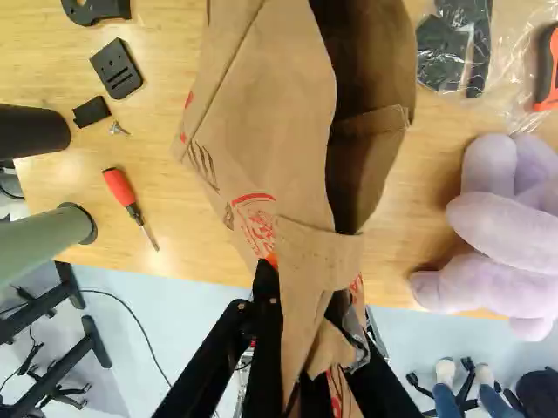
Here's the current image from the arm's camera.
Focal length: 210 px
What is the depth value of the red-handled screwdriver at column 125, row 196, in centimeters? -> Approximately 36.3 centimeters.
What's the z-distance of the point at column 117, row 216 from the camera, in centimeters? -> Approximately 40.4 centimeters.
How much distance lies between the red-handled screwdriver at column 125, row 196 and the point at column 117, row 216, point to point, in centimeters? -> Approximately 7.3 centimeters.
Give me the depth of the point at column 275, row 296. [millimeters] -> Approximately 124 millimeters.
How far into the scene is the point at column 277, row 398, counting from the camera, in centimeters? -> Approximately 8.3 centimeters.
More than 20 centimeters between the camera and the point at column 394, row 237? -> Yes.
